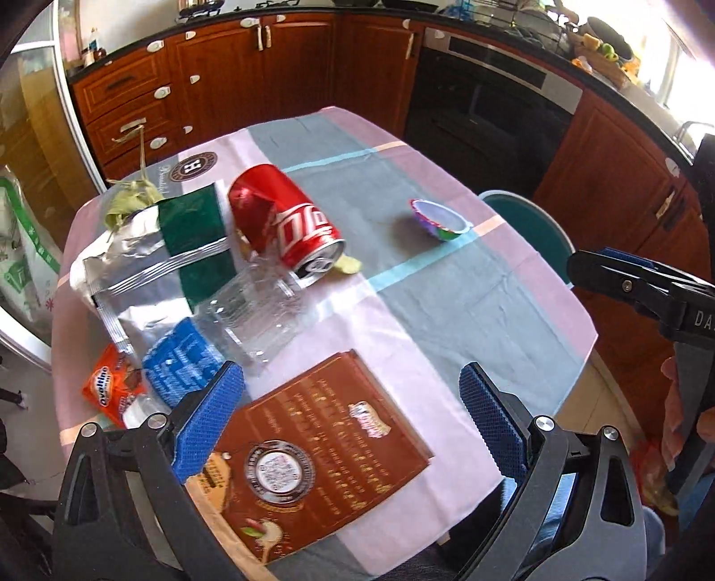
Question: Pick the nearer of the green husk near <130, 201> and the point at <540, 246>.
Answer: It looks like the green husk near <130, 201> is nearer.

Question: delta depth the brown packet near <325, 465> vs the point at <469, 405>? Round it.
Answer: My estimate is 2 inches.

Question: Checking: how far is the point at <484, 454> from my camera right now? Round it.
Answer: 7 inches, roughly.

Question: camera to the point at <128, 168> longer than camera to the point at <346, 63>?
Answer: No

Question: Looking at this photo, what's the depth of the point at <294, 439>? Round it.
Answer: The camera is 6 inches from the point at <294, 439>.

